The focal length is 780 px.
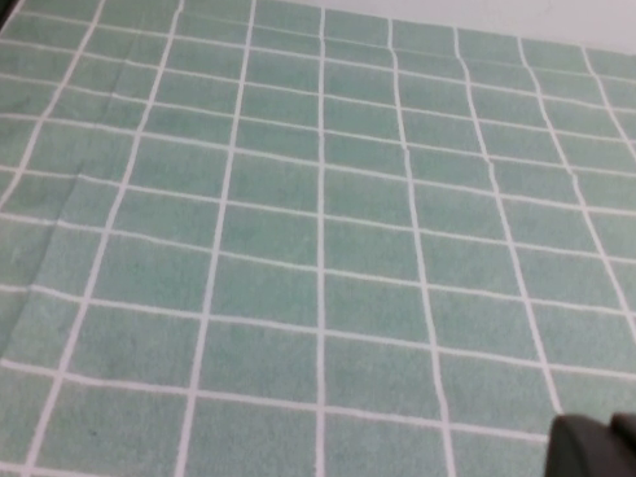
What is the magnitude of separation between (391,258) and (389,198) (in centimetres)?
4.6

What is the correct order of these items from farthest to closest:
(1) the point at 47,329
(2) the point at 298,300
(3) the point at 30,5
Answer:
(3) the point at 30,5 > (2) the point at 298,300 > (1) the point at 47,329

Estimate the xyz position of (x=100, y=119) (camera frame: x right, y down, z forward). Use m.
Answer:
(-0.111, -0.061, 0.399)

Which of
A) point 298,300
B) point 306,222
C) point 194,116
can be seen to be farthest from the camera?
point 194,116

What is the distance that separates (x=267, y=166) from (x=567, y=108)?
22.1 cm

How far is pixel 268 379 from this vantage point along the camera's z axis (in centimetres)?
29.5

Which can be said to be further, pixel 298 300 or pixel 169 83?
pixel 169 83

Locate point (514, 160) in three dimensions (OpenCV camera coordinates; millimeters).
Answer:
(111, -44, 451)

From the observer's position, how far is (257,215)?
36.7cm

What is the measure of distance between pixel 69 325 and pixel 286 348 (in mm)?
84

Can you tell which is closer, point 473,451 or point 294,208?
point 473,451

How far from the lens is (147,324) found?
0.991ft

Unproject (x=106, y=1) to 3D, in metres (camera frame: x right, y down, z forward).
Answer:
(-0.133, -0.149, 0.494)

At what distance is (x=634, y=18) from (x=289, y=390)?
42.1 cm

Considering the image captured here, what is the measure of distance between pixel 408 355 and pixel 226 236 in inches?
3.84

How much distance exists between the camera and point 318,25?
1.734ft

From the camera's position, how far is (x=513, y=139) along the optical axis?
18.44 inches

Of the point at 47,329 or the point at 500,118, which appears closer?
the point at 47,329

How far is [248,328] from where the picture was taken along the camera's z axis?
31.2 cm

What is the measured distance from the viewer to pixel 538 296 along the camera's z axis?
36.5 cm

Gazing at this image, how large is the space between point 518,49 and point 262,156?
24.7cm

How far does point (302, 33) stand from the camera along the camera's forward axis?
51.6 centimetres

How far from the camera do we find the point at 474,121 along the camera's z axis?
475mm
